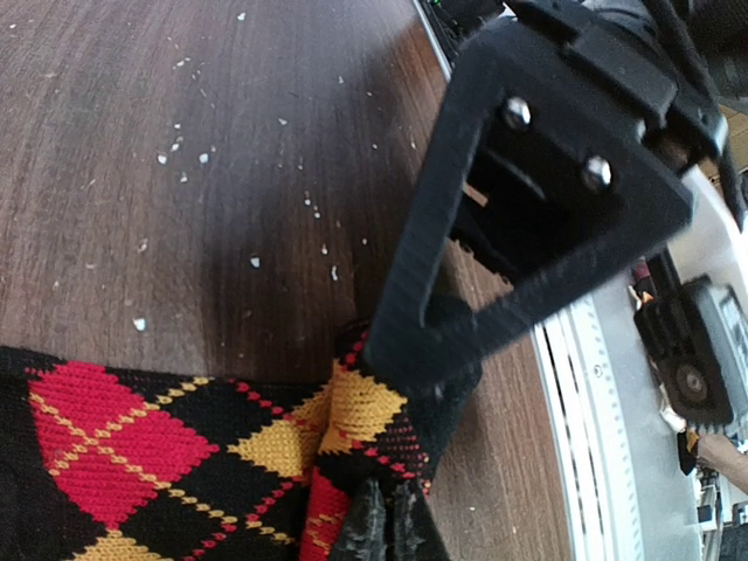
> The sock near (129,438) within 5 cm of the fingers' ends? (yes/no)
no
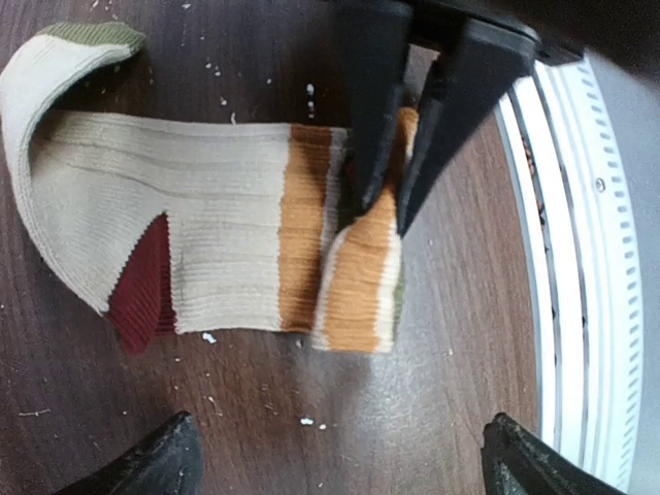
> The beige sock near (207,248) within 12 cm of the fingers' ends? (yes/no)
yes
